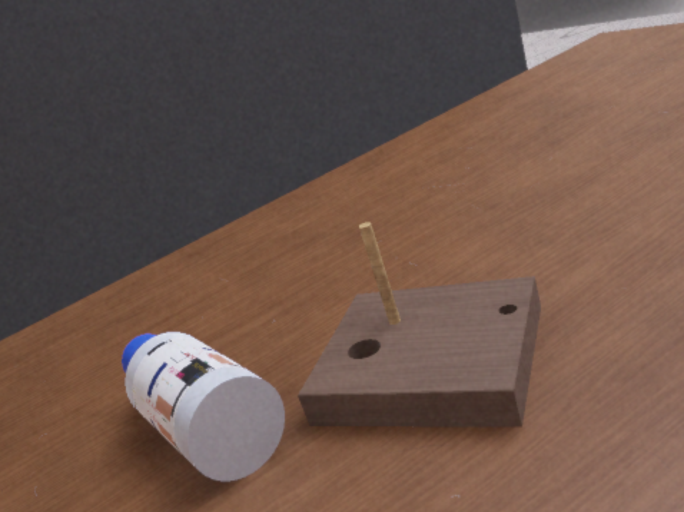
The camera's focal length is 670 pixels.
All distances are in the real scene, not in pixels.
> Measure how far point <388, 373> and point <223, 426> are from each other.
0.081 metres.
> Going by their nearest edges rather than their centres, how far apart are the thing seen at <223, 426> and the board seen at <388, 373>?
0.010 metres.
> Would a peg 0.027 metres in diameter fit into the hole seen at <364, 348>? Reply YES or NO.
NO.
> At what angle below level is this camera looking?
23 degrees.
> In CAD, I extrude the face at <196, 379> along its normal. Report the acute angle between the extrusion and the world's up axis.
8 degrees.
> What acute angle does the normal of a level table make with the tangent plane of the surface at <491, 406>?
0 degrees.
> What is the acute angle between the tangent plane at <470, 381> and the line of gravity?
90 degrees.
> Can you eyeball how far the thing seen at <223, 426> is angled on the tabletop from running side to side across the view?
51 degrees.
